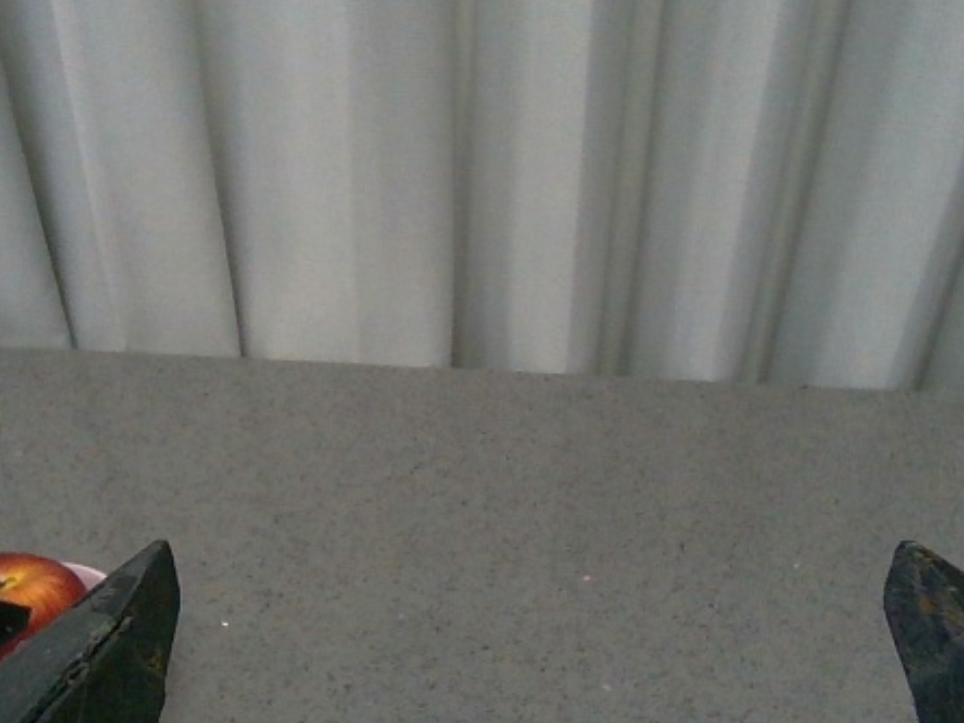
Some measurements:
Input: Lining up with the apple at (31,580) — what's the left/right and up/down move for the gripper in cm? Reply in plain English.
Output: For the TCP to aim directly at the apple at (31,580), the required in-plane correction is 20.2 cm left and 21.8 cm down.
Input: Estimate the camera's range to the apple at (31,580). Report lengths in cm. Reply in plain English.
Output: The photo places the apple at (31,580) at a depth of 40.3 cm.
